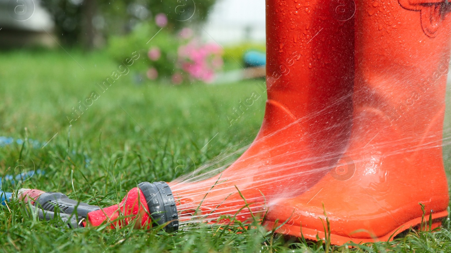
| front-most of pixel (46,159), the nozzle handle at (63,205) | the nozzle handle at (63,205) |
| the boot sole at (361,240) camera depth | 0.83m |
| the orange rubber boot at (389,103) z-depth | 0.89m |
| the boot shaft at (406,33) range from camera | 0.88m |
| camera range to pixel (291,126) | 0.95m |
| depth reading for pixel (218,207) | 0.87m |
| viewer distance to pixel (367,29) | 0.89m |
